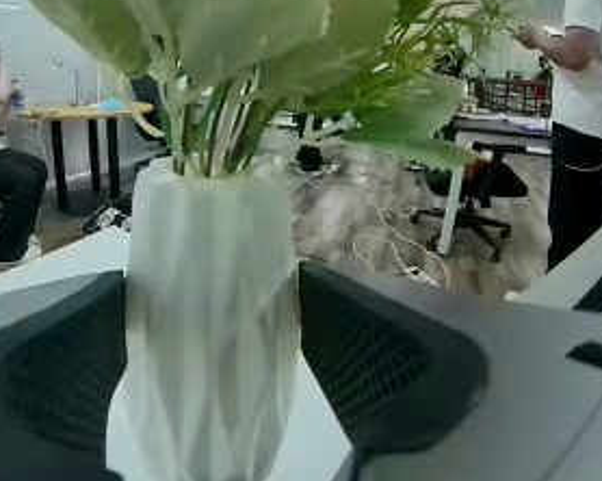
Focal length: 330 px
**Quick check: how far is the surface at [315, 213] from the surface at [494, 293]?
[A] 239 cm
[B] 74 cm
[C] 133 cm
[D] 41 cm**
C

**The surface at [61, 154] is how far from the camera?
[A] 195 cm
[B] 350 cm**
A

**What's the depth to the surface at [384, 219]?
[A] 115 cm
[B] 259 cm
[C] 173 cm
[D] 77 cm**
B

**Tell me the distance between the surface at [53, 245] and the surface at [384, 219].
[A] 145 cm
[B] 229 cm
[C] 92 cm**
B

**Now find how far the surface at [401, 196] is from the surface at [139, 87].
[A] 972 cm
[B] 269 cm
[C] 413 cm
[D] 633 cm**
B

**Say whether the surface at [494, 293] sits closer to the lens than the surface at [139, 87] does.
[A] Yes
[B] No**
A

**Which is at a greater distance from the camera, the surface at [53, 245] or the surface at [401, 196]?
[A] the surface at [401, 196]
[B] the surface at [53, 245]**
A

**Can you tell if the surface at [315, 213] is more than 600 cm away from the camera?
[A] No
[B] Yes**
A

